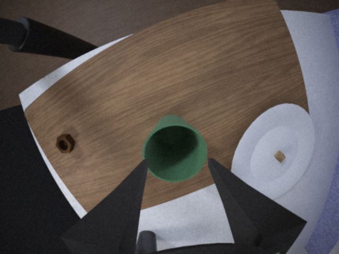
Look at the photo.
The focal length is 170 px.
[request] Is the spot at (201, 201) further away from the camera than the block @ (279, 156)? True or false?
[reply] True
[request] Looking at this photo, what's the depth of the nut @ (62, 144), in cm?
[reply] 31.8 cm
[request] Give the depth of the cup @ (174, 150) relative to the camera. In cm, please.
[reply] 30.3 cm
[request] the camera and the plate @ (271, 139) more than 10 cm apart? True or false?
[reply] True
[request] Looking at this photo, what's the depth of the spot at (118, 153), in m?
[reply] 0.335 m
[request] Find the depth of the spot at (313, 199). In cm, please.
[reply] 42.2 cm
